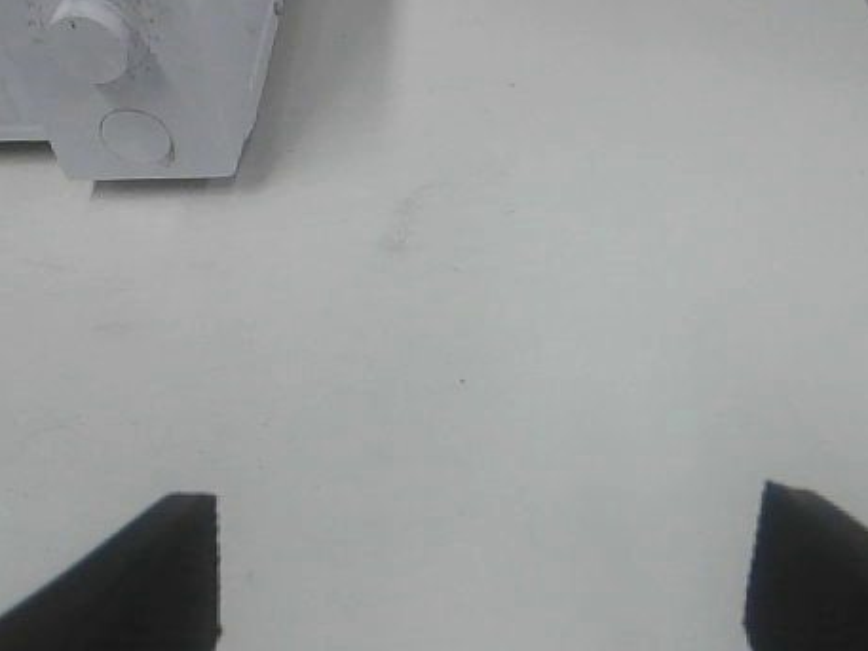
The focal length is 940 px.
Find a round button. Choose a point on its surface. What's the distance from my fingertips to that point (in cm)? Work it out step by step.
Where the fingertips would meet: at (485, 557), depth ≈ 12.0 cm
Round button: at (90, 37), depth ≈ 43.6 cm
Forward = object depth - fingertip depth = 43.6 - 12.0 = 31.6 cm
Right of the fingertips ≈ -18.0 cm
Down from the fingertips ≈ -15.7 cm
Straight-line distance = √(forward² + right² + down²) = √(31.6² + (-18.0)² + (-15.7)²) = 39.6 cm
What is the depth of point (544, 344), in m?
0.456
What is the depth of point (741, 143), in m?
0.557
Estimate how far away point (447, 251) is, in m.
0.501
